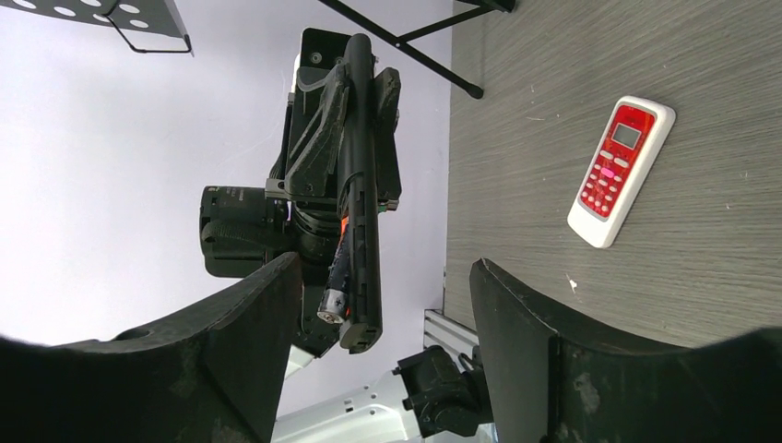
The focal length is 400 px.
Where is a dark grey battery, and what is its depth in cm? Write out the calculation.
Location: (332, 309)
Edge pixels: (329, 323), (349, 244)
Span in pixels = √((349 − 329)² + (323 − 244)²) = 81 px
Real span ≈ 2.9 cm
Distance from the camera = focal length × real span ÷ span in pixels = 400 × 2.9 ÷ 81 = 14.3 cm
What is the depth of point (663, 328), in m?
0.320
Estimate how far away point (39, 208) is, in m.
0.610
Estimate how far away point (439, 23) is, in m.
0.539
